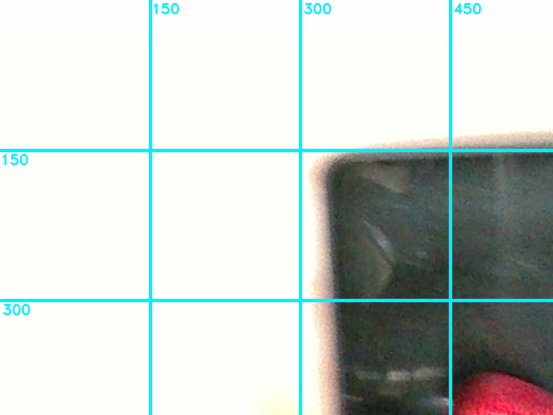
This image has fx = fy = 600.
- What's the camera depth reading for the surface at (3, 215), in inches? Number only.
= 15.7
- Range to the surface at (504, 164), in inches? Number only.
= 13.0
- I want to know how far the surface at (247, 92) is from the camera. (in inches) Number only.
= 13.7
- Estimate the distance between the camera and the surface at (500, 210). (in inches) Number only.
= 13.3
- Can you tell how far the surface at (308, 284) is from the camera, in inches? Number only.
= 14.6
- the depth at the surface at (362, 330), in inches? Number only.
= 14.6
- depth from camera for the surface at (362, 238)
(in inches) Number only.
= 14.0
